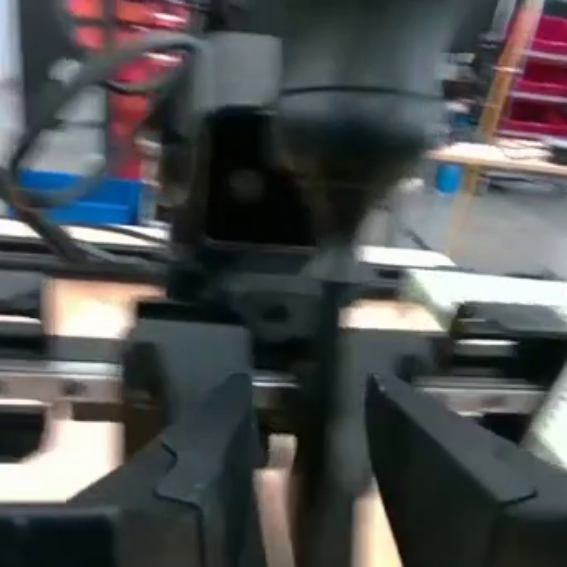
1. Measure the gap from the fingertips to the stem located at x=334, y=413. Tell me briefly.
Looks like 0.009 m.
